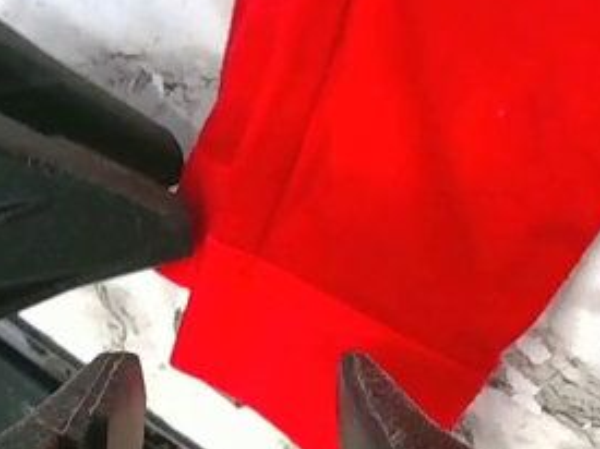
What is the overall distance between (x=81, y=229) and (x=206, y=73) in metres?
0.063

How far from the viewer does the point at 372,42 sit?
0.179 metres

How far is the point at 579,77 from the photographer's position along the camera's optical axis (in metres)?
0.168

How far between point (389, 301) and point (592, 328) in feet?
0.150

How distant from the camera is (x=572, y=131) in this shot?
17.1cm

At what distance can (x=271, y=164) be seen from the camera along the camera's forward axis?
19.0 cm

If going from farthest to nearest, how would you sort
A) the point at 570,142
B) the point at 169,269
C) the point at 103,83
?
1. the point at 103,83
2. the point at 169,269
3. the point at 570,142

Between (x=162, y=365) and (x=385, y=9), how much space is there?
0.438 feet

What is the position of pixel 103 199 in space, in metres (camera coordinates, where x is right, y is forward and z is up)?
(-0.042, 0.182, 0.005)

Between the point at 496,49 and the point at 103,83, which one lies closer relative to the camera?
the point at 496,49

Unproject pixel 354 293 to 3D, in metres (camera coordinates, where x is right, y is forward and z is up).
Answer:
(0.012, 0.186, -0.015)

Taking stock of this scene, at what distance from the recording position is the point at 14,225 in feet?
0.590

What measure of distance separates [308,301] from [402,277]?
21 millimetres

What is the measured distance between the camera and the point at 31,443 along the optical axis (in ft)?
0.322

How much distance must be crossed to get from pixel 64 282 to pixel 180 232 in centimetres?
2.8

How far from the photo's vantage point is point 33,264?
0.187m

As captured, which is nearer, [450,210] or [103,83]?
[450,210]

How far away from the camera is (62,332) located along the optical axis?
280mm

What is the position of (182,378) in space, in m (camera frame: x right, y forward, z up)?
(-0.036, 0.256, -0.047)

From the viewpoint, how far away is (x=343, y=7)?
0.179 metres

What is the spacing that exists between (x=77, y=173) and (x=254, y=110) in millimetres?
41

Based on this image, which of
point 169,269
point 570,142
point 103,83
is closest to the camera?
point 570,142
